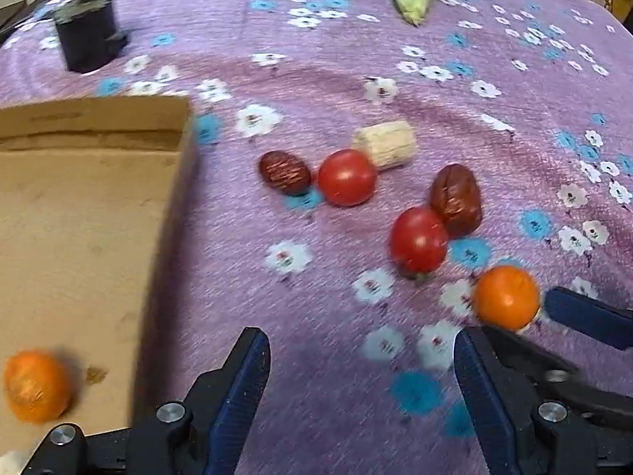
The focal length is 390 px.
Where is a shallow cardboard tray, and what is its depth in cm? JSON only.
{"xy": [38, 222], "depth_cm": 17.0}
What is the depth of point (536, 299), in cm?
17.8
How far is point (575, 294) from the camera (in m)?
0.176
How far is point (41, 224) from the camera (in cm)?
17.0
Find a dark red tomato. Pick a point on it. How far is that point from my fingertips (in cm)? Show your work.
Where the fingertips would meet: at (360, 336), depth: about 13.1 cm
Dark red tomato: at (347, 176), depth: about 20.0 cm
Forward = object depth - fingertip depth = 20.0 - 13.1 = 6.9 cm
Right of the fingertips: about -0.7 cm
Down from the fingertips: about -6.4 cm
Total distance = sqrt(forward^2 + right^2 + down^2) = sqrt(6.9^2 + (-0.7)^2 + (-6.4)^2) = 9.4 cm
